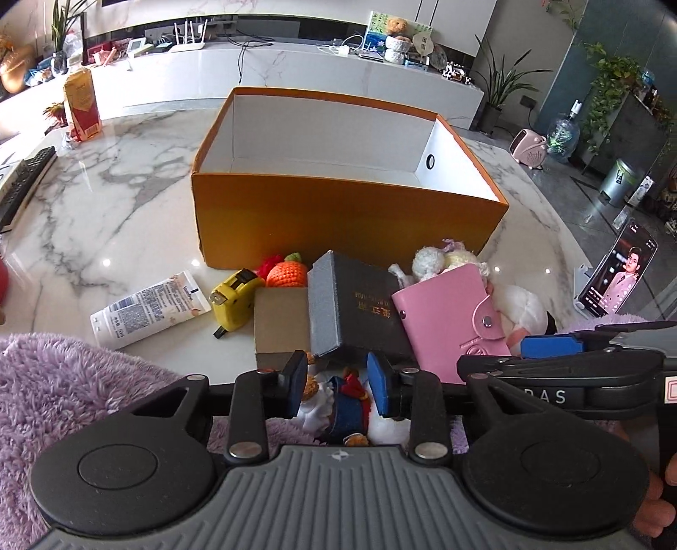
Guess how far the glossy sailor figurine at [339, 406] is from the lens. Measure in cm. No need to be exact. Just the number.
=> 20
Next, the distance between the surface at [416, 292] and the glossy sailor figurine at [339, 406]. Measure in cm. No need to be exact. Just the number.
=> 10
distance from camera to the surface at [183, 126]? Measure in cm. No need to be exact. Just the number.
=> 48
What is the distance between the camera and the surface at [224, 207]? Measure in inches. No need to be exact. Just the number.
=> 10
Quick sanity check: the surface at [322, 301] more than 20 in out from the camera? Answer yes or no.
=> no
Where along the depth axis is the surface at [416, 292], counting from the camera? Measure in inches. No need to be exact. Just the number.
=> 9
